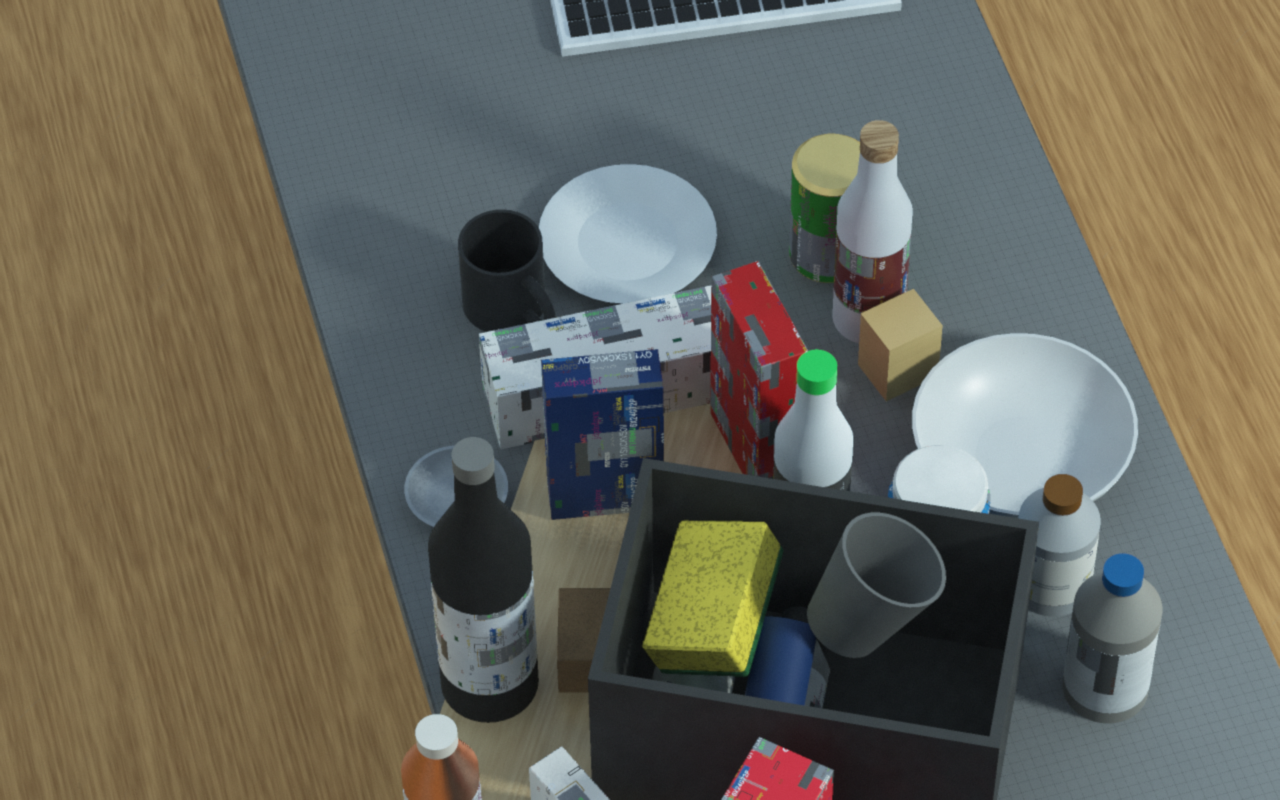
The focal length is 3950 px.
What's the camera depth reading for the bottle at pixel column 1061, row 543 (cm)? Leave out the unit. 301
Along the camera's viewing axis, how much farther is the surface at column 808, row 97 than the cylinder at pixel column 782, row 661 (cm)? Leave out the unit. 49
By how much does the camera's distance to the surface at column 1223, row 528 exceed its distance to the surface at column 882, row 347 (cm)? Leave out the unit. 80
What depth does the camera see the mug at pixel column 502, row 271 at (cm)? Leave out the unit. 329
